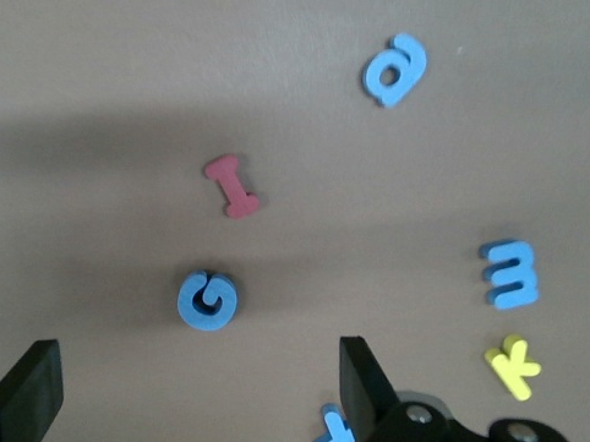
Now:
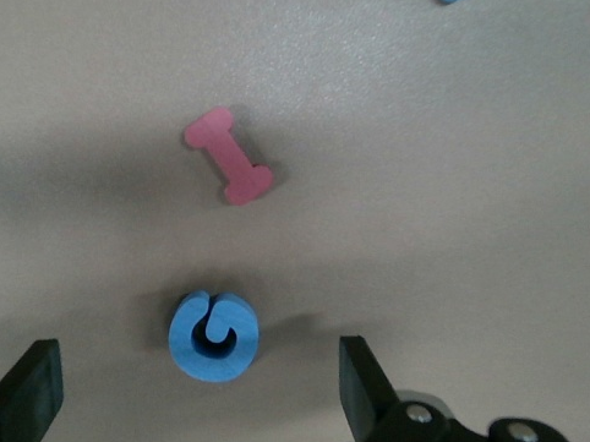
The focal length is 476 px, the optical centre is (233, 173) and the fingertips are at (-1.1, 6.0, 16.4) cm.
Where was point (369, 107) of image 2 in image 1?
[326, 164]
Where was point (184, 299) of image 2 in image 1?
[190, 274]
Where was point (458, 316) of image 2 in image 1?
[366, 303]
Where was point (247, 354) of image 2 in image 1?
[228, 314]
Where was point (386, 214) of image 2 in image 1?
[328, 234]
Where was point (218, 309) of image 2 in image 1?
[212, 283]
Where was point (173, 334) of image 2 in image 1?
[180, 296]
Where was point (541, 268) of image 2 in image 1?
[421, 279]
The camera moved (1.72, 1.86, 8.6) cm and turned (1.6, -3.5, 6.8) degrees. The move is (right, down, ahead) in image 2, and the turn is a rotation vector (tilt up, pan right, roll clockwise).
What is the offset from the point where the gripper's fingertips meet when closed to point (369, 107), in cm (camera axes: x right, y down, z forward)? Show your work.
Match in image 1: (326, 164)
Lens distortion: small
Corrected for the turn = (326, 164) rotated by (-1.6, 3.5, -6.8) degrees = (356, 164)
Parallax in y = 164 − 107 = 57 px
Pixels from centre = 164 − 173 = -9 px
Depth = (focal length × move down − pixels from centre × move ahead) ÷ parallax = (476 × 1.86 − (-9) × 8.6) ÷ 57 = (885.36 − (-77.4)) ÷ 57 = 962.76 ÷ 57 = 16.9 cm
Right of the camera = (x − centre x) × depth ÷ focal length = (369 − 233) × 16.9 ÷ 476 = 4.8 cm
Down from the camera = (y − centre y) × depth ÷ focal length = (107 − 173) × 16.9 ÷ 476 = -2.3 cm
Offset = (right, down, depth) − fingertips = (4.8, -2.3, 16.9) − (-1.1, 6.0, 16.4) = (5.9, -8.3, 0.5) cm
Between the fingers? no
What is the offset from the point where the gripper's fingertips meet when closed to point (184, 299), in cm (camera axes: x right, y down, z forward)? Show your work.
Match in image 1: (190, 274)
Lens distortion: small
Corrected for the turn = (190, 274) rotated by (-1.6, 3.5, -6.8) degrees = (232, 290)
Parallax in x = 232 − 184 = 48 px
Pixels from centre = 232 − 233 = -1 px
Depth = (focal length × move right − pixels from centre × move ahead) ÷ parallax = (476 × 1.72 − (-1) × 8.6) ÷ 48 = (818.72 − (-8.6)) ÷ 48 = 827.32 ÷ 48 = 17.2 cm
Right of the camera = (x − centre x) × depth ÷ focal length = (184 − 233) × 17.2 ÷ 476 = -1.8 cm
Down from the camera = (y − centre y) × depth ÷ focal length = (299 − 173) × 17.2 ÷ 476 = 4.6 cm
Offset = (right, down, depth) − fingertips = (-1.8, 4.6, 17.2) − (-1.1, 6.0, 16.4) = (-0.7, -1.4, 0.8) cm
Between the fingers? maybe
